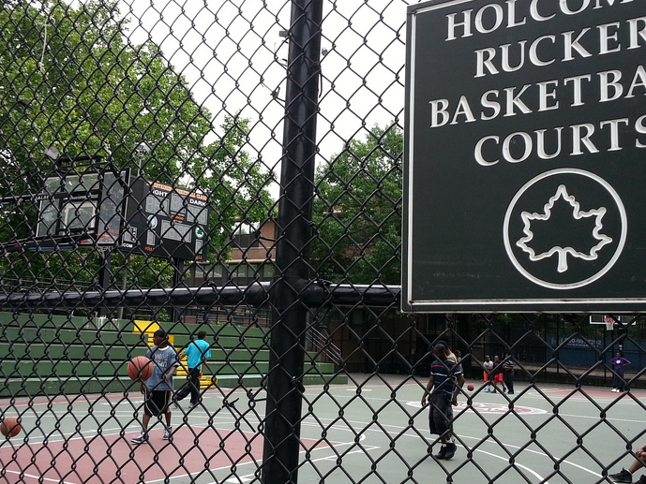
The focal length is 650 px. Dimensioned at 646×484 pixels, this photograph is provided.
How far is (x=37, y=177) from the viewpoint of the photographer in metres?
2.70

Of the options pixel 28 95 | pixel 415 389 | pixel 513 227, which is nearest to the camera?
pixel 513 227

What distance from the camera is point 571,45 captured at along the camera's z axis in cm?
142

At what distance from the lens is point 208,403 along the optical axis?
1754cm

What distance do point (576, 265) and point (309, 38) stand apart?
97cm

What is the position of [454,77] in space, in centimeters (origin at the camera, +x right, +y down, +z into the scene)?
(32, -40, 157)

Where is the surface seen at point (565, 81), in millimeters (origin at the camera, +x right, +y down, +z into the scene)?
(534, -353, 1412)

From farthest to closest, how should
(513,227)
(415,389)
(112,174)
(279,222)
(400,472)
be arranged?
(415,389) → (400,472) → (112,174) → (279,222) → (513,227)

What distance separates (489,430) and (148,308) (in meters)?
1.23

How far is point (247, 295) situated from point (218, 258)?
66cm

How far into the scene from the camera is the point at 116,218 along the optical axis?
8.02ft

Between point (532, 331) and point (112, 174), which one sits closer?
point (532, 331)

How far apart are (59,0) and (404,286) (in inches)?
74.6

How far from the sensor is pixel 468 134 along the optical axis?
4.99 ft

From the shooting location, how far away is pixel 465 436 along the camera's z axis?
13.0 meters

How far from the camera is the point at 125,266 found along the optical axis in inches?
88.8

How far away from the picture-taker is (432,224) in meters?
1.53

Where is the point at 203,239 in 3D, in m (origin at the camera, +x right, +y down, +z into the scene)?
(-0.41, -0.01, 2.27)

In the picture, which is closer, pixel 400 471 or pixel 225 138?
pixel 225 138

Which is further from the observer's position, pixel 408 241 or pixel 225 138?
pixel 225 138

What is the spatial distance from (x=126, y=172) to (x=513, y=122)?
1.49 meters

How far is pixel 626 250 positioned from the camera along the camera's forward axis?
50.4 inches

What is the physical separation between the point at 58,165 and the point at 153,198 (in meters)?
0.53
